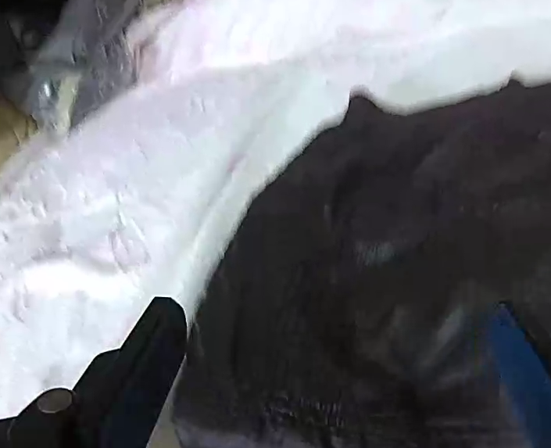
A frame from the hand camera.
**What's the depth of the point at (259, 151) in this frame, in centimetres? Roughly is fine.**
About 44 centimetres.

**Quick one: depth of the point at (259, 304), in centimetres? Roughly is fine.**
About 24 centimetres.

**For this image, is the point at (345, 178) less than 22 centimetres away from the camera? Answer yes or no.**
No.

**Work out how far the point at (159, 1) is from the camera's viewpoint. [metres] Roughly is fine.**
About 0.68 metres.

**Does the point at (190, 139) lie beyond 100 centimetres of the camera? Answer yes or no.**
No.

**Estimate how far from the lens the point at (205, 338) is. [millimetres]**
About 241 millimetres.

